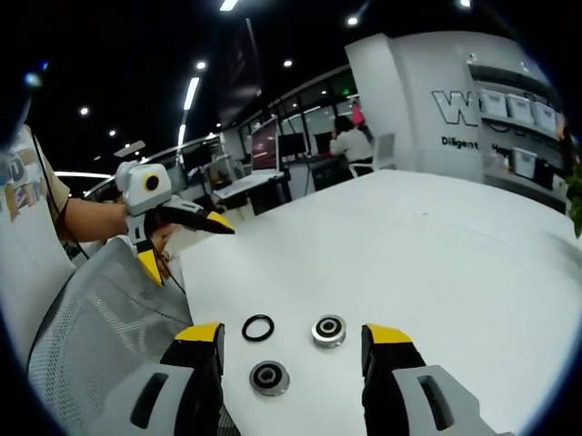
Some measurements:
Check which of pixel (379, 295) and pixel (426, 211) is farther from the camera. Answer: Of the pair pixel (379, 295) and pixel (426, 211), the one farther out is pixel (426, 211).
distance pixel (235, 133) and pixel (426, 314)
Roughly is fine. Answer: The distance of pixel (235, 133) from pixel (426, 314) is about 520 cm.
Judge whether pixel (426, 314) lies more than 8 cm away from the camera. Answer: yep
